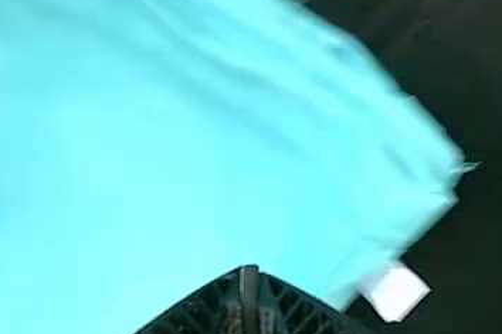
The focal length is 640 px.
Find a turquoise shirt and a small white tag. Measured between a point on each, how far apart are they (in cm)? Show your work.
Turquoise shirt: pixel (115, 108), depth ≈ 18.6 cm
Small white tag: pixel (396, 290), depth ≈ 19.3 cm
Difference in the image plane ≈ 9.8 cm
Depth difference = 19.3 − 18.6 = 0.7 cm
Total distance = √(difference in the image plane² + depth difference²) = √(9.8² + 0.7²) = 9.8 cm
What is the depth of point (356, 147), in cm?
18.5
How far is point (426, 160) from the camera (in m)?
0.183
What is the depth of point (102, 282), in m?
0.200
